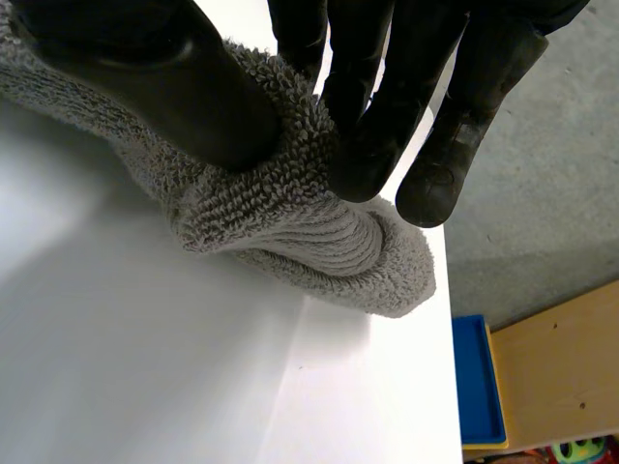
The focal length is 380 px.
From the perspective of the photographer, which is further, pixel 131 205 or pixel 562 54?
pixel 562 54

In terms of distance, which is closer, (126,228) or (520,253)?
(126,228)

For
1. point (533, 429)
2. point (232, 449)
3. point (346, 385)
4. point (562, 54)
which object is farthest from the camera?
point (533, 429)

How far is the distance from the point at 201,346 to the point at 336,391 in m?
0.083

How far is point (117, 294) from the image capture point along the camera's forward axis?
160mm

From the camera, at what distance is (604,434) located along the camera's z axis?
68.4 cm

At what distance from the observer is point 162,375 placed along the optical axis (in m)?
0.158

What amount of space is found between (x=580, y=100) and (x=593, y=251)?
1.118 ft

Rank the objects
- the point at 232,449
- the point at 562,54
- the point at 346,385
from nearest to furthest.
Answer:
the point at 232,449, the point at 346,385, the point at 562,54

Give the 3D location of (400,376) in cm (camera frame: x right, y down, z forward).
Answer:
(6.2, 9.7, 24.9)

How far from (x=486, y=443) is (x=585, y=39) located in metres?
0.784

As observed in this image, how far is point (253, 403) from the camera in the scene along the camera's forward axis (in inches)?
7.04

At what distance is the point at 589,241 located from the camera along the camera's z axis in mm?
773

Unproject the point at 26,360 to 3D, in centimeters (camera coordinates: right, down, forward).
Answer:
(-9.8, 4.6, 13.2)

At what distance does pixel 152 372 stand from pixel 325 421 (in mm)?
95

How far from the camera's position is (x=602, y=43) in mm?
568

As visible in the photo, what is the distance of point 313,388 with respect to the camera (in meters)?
0.203

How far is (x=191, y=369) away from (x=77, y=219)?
0.081 metres

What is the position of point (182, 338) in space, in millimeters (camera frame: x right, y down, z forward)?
(-55, 49, 170)

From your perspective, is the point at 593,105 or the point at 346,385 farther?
the point at 593,105

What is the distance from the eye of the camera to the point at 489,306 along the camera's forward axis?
94.4 centimetres

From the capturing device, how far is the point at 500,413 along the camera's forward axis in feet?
2.708

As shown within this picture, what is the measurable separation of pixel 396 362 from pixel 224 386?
0.126m
